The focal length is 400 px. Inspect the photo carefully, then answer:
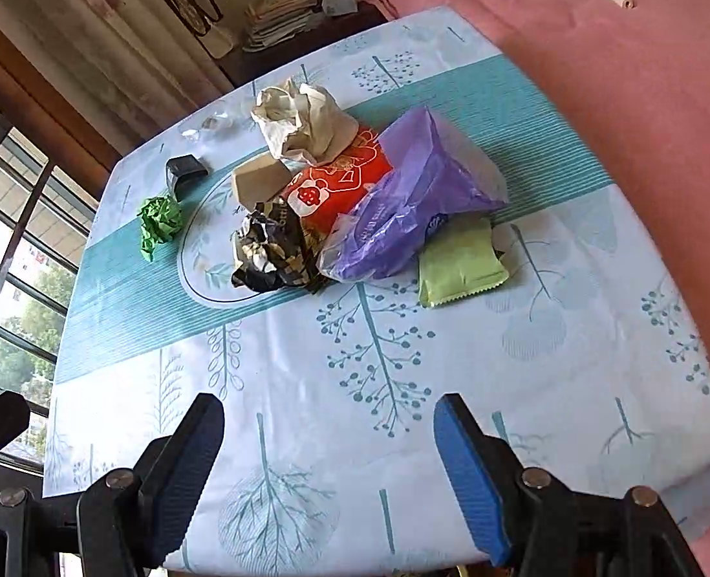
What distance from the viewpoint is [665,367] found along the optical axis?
20.1cm

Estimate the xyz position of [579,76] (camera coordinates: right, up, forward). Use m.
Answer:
(0.382, 0.352, 0.521)

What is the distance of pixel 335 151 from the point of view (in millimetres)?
366

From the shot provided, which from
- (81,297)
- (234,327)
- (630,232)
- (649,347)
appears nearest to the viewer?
(649,347)

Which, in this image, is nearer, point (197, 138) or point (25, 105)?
point (197, 138)

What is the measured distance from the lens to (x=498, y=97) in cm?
36.2

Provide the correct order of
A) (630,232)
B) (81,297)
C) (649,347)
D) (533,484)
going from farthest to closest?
(81,297) → (630,232) → (649,347) → (533,484)

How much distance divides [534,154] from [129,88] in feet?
3.309

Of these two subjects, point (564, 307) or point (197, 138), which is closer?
point (564, 307)

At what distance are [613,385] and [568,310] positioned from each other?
2.42 inches

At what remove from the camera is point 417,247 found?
11.13 inches

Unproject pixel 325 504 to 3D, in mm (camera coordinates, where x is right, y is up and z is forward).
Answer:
(-18, -147, 242)

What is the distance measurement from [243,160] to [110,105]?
71.7 centimetres

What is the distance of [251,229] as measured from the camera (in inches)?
12.05

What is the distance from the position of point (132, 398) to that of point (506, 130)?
1.488 feet

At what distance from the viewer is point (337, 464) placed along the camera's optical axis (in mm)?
254

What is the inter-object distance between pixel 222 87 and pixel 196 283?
97.0 cm

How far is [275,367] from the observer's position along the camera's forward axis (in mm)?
307

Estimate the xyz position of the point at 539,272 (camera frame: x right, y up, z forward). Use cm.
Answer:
(13.4, 1.1, 26.6)

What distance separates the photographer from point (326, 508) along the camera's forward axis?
0.241 meters

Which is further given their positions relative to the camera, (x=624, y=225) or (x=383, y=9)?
(x=383, y=9)

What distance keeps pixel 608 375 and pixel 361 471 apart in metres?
0.176

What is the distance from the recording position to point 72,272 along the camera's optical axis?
2.517ft
